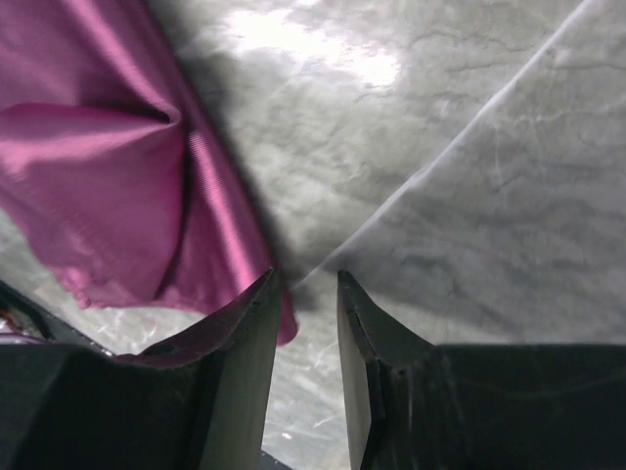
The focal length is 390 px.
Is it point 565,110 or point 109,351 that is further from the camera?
point 109,351

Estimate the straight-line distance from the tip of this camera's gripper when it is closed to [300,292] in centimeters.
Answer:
2.5

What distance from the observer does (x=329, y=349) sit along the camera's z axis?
0.623ft

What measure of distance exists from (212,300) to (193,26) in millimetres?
139

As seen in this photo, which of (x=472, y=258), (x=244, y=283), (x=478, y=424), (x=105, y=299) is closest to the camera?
(x=478, y=424)

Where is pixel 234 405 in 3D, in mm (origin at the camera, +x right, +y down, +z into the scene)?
(-17, 34, 75)

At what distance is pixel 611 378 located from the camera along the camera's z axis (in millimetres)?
32

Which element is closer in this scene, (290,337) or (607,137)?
(607,137)

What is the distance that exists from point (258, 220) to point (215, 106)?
47mm

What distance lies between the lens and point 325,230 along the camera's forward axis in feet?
0.46

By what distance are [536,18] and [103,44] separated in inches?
4.86

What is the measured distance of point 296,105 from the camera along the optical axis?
0.12m

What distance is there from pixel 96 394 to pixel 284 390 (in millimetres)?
227

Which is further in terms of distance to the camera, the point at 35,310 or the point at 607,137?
the point at 35,310

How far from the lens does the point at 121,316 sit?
30.9 cm

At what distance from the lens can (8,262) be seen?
377 mm

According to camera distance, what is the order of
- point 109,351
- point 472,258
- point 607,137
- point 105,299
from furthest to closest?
point 109,351 → point 105,299 → point 472,258 → point 607,137

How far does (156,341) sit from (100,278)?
0.07 m

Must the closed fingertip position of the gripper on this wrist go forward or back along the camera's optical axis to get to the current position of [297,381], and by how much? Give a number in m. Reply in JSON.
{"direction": "forward", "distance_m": 0.079}

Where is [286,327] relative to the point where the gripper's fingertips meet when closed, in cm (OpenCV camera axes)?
(-1.0, 2.4, 2.5)

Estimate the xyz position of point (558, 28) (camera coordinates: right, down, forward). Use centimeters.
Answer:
(4.8, -4.1, 7.6)

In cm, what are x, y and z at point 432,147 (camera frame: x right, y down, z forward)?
(3.0, -2.3, 10.3)

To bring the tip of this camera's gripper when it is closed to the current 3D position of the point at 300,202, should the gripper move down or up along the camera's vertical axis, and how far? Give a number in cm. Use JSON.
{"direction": "up", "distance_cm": 2.9}

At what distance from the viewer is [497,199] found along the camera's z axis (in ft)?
0.34

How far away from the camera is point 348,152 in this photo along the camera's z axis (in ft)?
0.38

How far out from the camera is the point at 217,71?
12.1 cm

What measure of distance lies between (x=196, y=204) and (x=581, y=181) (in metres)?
0.14
